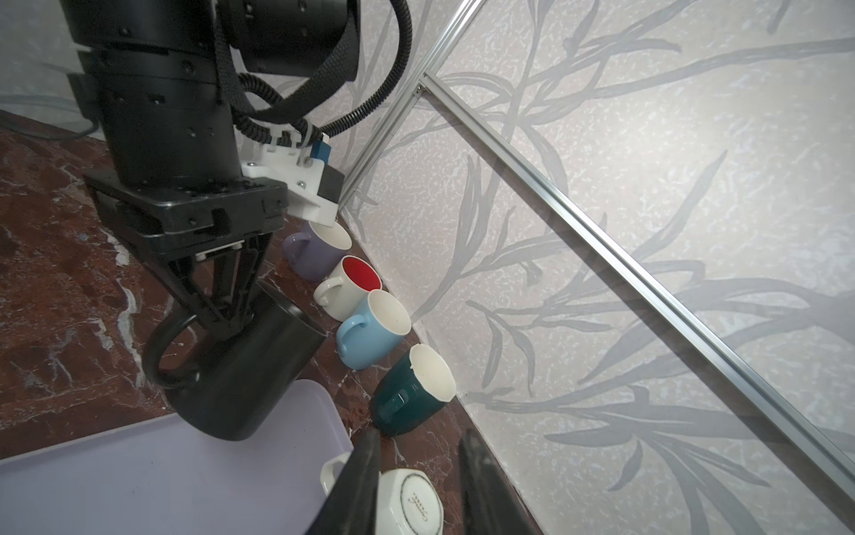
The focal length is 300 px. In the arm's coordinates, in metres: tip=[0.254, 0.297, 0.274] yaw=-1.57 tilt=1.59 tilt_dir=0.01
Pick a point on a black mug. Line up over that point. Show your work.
Black mug: at (227, 387)
Going straight down, the gripper lands: below the picture
Offset right in the picture ≈ -0.057 m
Offset up in the picture ≈ 0.100 m
Picture right, in the arm's axes = (cos(yaw), sin(yaw)) = (cos(-1.57), sin(-1.57)) = (0.001, -1.000)
Picture up, in the arm's axes = (-sin(yaw), cos(yaw)) = (1.000, 0.001)
Move = offset right × picture right + offset up × picture up = -0.057 × (0.001, -1.000) + 0.100 × (1.000, 0.001) = (0.100, 0.057) m
Goal = tip + move = (0.254, 0.297) + (0.100, 0.057) = (0.354, 0.354) m
Distance to move = √(0.100² + 0.057²) = 0.115 m
Lined up before the move (within 0.02 m)? 0.115 ≥ 0.02, so no
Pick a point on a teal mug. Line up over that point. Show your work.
Teal mug: at (417, 388)
Going straight down, the gripper lands: below the picture
Offset right in the picture ≈ 0.126 m
Offset up in the picture ≈ 0.216 m
Picture right, in the arm's axes = (cos(yaw), sin(yaw)) = (cos(-1.57), sin(-1.57)) = (0.001, -1.000)
Picture up, in the arm's axes = (-sin(yaw), cos(yaw)) = (1.000, 0.001)
Move = offset right × picture right + offset up × picture up = 0.126 × (0.001, -1.000) + 0.216 × (1.000, 0.001) = (0.216, -0.126) m
Goal = tip + move = (0.254, 0.297) + (0.216, -0.126) = (0.470, 0.171) m
Distance to move = √(0.216² + (-0.126)²) = 0.250 m
Lined up before the move (within 0.02 m)? 0.250 ≥ 0.02, so no
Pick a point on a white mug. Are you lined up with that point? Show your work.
White mug: at (339, 294)
Going straight down, the gripper lands: below the picture
Offset right in the picture ≈ 0.004 m
Offset up in the picture ≈ 0.370 m
Picture right, in the arm's axes = (cos(yaw), sin(yaw)) = (cos(-1.57), sin(-1.57)) = (0.001, -1.000)
Picture up, in the arm's axes = (-sin(yaw), cos(yaw)) = (1.000, 0.001)
Move = offset right × picture right + offset up × picture up = 0.004 × (0.001, -1.000) + 0.370 × (1.000, 0.001) = (0.370, -0.004) m
Goal = tip + move = (0.254, 0.297) + (0.370, -0.004) = (0.624, 0.293) m
Distance to move = √(0.370² + (-0.004)²) = 0.370 m
Lined up (within 0.02 m)? 0.370 ≥ 0.02, so no
